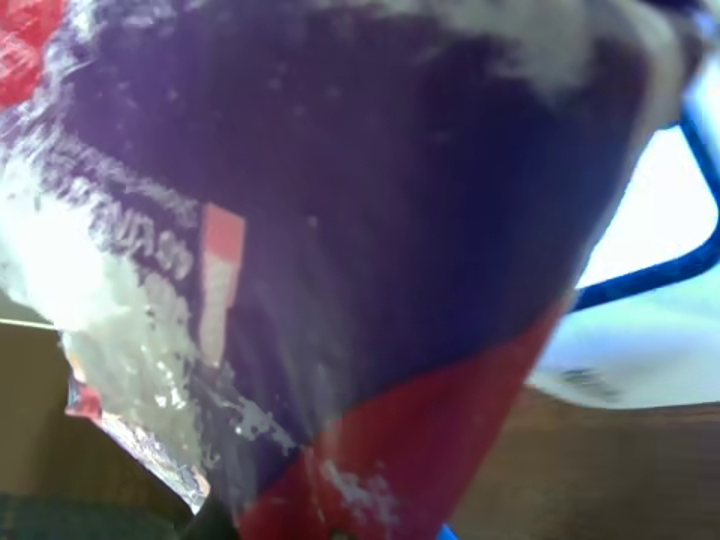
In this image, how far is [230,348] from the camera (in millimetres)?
79

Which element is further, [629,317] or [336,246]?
[629,317]

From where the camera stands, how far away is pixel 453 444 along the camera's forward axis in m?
0.07

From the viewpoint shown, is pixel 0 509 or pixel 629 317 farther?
pixel 0 509

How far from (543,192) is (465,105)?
1.8 centimetres

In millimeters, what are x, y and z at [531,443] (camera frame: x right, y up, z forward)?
(77, -78, 227)

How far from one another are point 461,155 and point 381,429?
4.3 cm

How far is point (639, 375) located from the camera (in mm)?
160

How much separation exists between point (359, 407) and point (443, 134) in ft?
0.14

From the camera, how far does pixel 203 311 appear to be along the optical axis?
0.08 m

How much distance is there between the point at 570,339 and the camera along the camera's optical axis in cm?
15.4

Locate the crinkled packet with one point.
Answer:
(333, 257)

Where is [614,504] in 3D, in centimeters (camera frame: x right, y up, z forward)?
(9.6, -8.9, 19.4)

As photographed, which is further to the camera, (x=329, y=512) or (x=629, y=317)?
(x=629, y=317)

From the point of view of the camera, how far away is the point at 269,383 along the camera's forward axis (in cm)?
7.6

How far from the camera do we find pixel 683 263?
0.13m

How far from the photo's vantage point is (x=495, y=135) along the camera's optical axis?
0.08m

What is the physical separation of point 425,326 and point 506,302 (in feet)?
0.04
